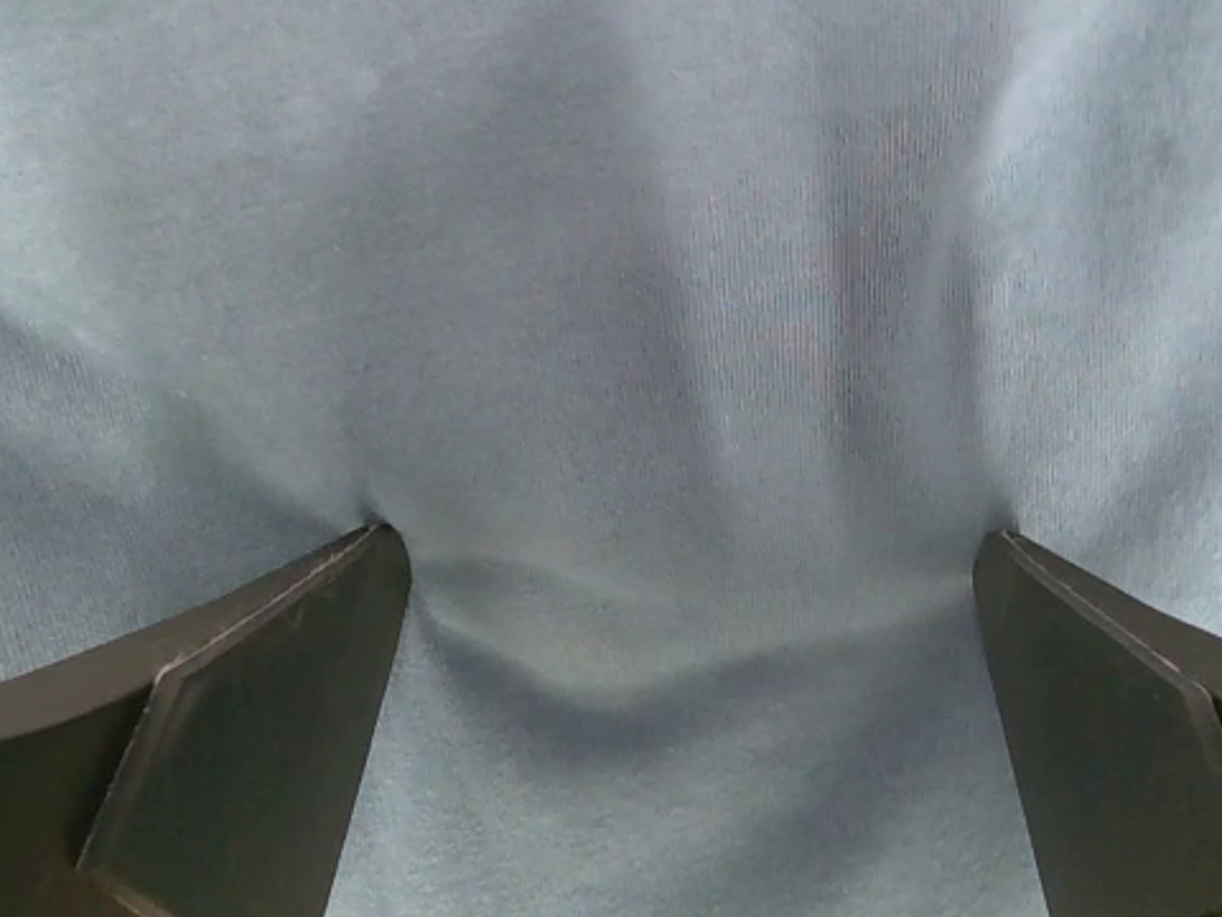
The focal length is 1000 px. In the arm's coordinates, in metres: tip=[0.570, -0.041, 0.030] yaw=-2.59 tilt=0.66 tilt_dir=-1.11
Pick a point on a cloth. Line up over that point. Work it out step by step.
Cloth: at (701, 220)
Where the gripper would land: (681, 541)
Error right in the picture ≈ 0.003 m
Error up in the picture ≈ 0.049 m
Picture right, in the arm's axes = (cos(yaw), sin(yaw)) = (cos(-2.59), sin(-2.59)) = (-0.852, -0.524)
Picture up, in the arm's axes = (-sin(yaw), cos(yaw)) = (0.524, -0.852)
Move = error right * picture right + error up * picture up = 0.003 * (-0.852, -0.524) + 0.049 * (0.524, -0.852) = (0.023, -0.043) m
Goal = tip + move = (0.570, -0.041) + (0.023, -0.043) = (0.593, -0.084) m
Distance to move = sqrt(0.023^2 + (-0.043)^2) = 0.049 m
Lined up before the move (within 0.02 m)? 0.049 >= 0.02, so no
